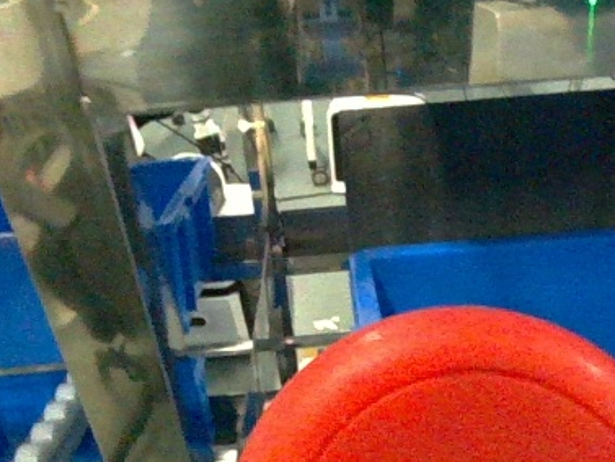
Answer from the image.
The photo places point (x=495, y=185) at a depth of 520 millimetres.
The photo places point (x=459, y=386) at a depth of 69 millimetres.
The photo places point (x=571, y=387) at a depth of 68 millimetres.
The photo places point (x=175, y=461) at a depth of 280 millimetres.
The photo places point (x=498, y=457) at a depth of 67 millimetres.
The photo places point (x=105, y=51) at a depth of 193 millimetres.
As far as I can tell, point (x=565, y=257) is 519 millimetres from the camera.
